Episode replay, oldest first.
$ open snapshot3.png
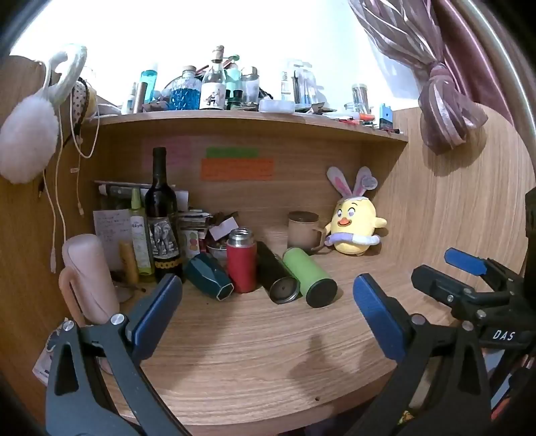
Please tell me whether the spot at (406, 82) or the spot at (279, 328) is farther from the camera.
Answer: spot at (406, 82)
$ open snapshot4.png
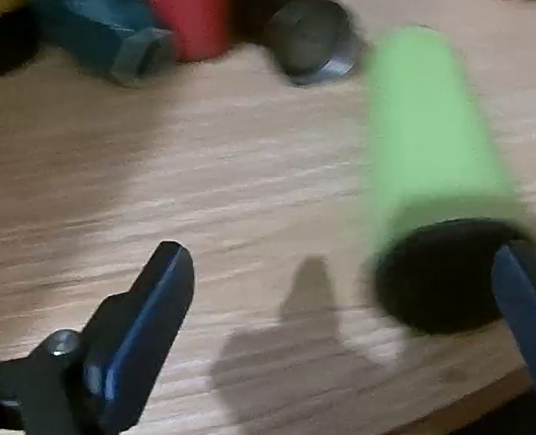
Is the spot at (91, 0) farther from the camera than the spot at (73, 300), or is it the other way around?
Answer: spot at (91, 0)
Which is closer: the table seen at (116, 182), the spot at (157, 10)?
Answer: table seen at (116, 182)
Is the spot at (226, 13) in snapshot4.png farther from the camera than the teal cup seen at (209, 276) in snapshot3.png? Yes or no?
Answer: No.
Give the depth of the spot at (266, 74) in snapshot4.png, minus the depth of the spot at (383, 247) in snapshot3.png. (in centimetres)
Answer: -24.8
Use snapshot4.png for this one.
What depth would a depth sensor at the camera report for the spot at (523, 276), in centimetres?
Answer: 9.2
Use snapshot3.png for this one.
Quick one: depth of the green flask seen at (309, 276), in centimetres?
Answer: 37.4
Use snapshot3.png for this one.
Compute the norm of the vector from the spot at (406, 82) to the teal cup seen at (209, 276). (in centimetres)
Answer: 76.1
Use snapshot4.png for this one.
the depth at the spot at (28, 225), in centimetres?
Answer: 21.8
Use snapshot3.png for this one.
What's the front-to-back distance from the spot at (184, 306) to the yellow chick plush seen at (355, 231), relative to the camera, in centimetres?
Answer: 19.7
